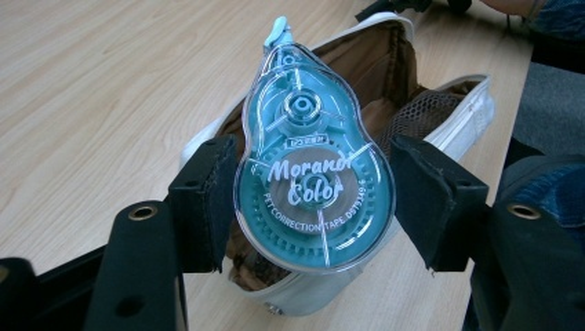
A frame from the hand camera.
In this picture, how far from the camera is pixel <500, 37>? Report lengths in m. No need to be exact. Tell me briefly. The camera is separated from pixel <500, 37> by 0.37 meters.
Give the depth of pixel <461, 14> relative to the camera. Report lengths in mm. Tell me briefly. In this image, the depth of pixel <461, 14> is roughly 389 millimeters.
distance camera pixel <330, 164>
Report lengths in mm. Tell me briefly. Pixel <330, 164> has a depth from the camera of 89 millimeters.
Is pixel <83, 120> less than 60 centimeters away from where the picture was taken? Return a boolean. true
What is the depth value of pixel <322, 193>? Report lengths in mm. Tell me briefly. Pixel <322, 193> sits 87 millimeters from the camera.
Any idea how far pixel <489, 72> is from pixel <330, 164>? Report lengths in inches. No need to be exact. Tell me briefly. Between pixel <489, 72> and pixel <330, 164>, the distance is 14 inches.
